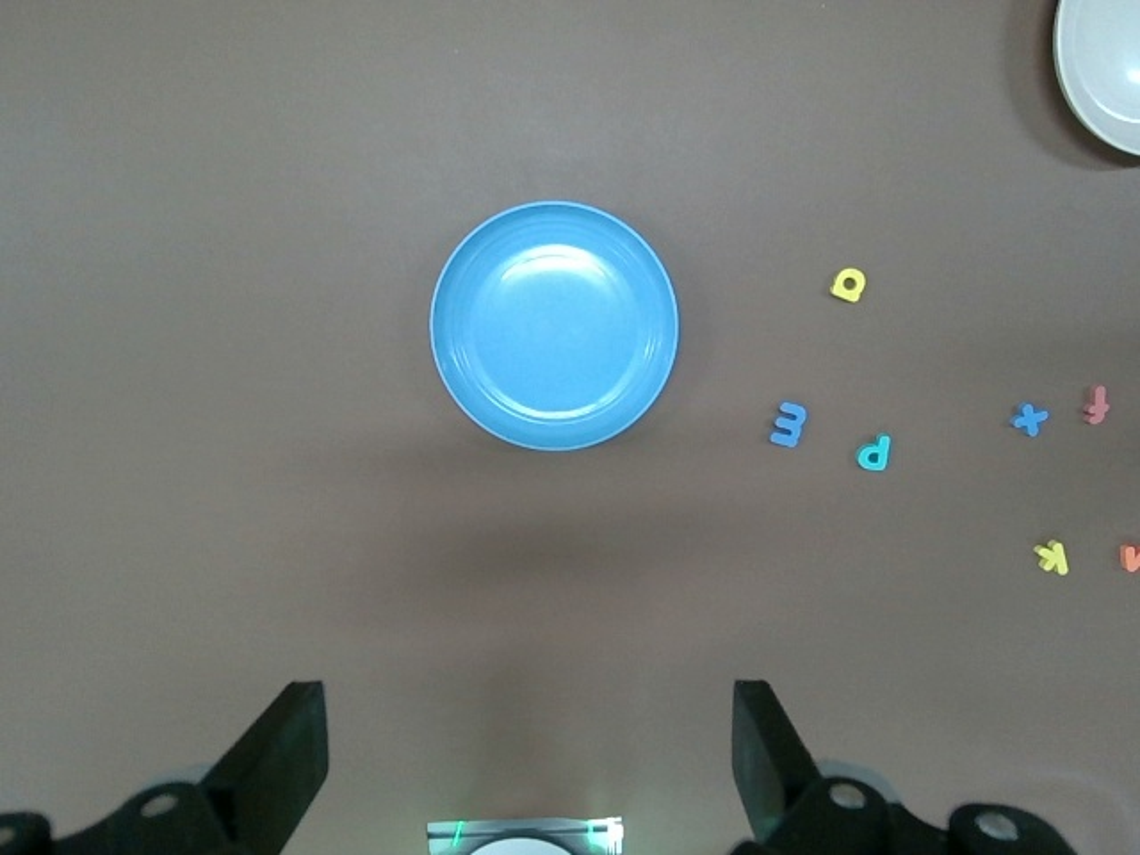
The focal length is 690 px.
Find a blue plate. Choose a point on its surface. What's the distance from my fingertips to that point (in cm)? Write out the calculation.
Where the fingertips would meet: at (532, 696), depth ≈ 16.4 cm
Blue plate: at (556, 303), depth ≈ 56.5 cm
Forward = object depth − fingertip depth = 56.5 − 16.4 = 40.1 cm
Right of the fingertips ≈ -0.5 cm
Down from the fingertips ≈ -17.0 cm
Distance = √(forward² + right² + down²) = √(40.1² + (-0.5)² + (-17.0)²) = 43.6 cm
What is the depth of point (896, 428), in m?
0.60
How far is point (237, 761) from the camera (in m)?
0.12
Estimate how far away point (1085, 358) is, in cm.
59.3
